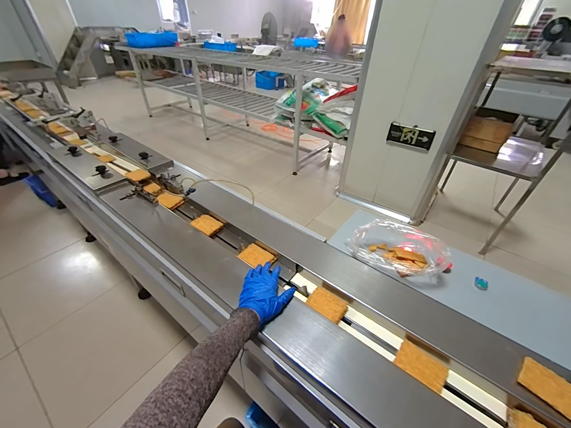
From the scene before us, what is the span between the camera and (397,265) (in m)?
0.66

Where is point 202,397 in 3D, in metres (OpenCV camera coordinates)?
(-0.115, 0.254, 0.341)

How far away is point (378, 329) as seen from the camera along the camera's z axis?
57.7 centimetres

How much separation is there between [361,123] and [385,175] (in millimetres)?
472

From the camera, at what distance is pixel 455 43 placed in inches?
55.79

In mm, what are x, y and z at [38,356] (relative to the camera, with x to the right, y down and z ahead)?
(-1277, 739, 1268)

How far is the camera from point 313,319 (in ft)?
1.84

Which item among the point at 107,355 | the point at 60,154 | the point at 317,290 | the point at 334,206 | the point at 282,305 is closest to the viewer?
the point at 282,305

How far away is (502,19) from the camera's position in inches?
51.53

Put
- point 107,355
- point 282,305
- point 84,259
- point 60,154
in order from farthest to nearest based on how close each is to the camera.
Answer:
point 84,259
point 107,355
point 60,154
point 282,305

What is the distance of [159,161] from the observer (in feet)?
3.63

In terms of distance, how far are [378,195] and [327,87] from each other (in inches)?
51.29

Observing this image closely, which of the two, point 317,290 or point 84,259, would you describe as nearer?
point 317,290

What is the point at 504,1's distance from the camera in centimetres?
125.2

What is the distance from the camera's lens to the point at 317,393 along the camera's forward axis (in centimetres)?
48.4

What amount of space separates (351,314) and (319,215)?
1.61 meters

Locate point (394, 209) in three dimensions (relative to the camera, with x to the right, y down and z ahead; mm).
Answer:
(964, -43, 2176)

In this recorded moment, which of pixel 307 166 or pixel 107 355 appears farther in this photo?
pixel 307 166

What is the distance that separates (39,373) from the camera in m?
1.24

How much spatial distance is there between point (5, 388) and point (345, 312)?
1691mm

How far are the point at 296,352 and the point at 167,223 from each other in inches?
25.20

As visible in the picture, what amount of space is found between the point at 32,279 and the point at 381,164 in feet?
8.45

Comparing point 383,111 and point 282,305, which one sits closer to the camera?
point 282,305
